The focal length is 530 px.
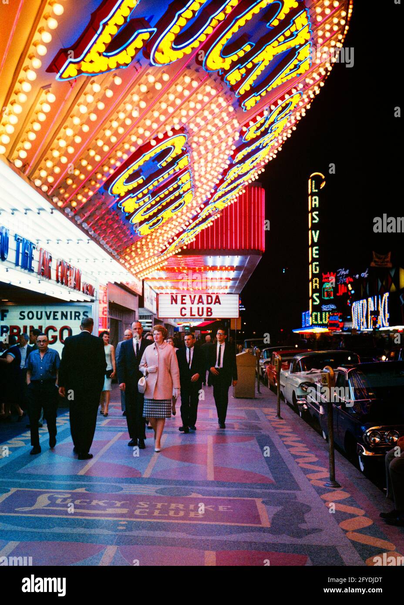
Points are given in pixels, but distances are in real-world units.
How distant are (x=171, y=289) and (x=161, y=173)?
66.4ft

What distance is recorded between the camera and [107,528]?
4.84m

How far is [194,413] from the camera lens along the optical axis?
10414 millimetres

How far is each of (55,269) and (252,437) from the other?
20.5ft

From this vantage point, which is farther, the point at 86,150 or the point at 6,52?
the point at 86,150

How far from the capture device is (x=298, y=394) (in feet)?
41.4

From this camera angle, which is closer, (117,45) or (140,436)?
(117,45)

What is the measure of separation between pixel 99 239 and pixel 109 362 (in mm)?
2925

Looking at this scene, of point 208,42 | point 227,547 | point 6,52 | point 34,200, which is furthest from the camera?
point 34,200

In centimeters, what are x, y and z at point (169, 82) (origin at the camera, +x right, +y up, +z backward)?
(-46, 315, -756)

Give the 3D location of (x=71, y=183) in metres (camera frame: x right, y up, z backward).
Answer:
(-2.25, 2.06, -9.12)

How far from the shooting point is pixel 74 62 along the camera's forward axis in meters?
5.99

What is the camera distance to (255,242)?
20.2m

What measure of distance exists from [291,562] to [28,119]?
5.75m

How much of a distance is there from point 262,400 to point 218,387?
6.00 meters

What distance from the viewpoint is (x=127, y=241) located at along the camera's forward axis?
48.4 ft

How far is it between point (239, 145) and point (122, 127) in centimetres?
423

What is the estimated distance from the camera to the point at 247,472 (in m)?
7.08

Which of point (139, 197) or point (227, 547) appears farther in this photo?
point (139, 197)

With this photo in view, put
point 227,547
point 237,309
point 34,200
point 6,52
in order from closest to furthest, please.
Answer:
1. point 227,547
2. point 6,52
3. point 34,200
4. point 237,309

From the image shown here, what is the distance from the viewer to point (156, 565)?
4.04 meters

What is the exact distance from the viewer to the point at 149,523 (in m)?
4.98

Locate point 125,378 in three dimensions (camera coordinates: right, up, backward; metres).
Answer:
(-1.31, -1.29, -9.04)
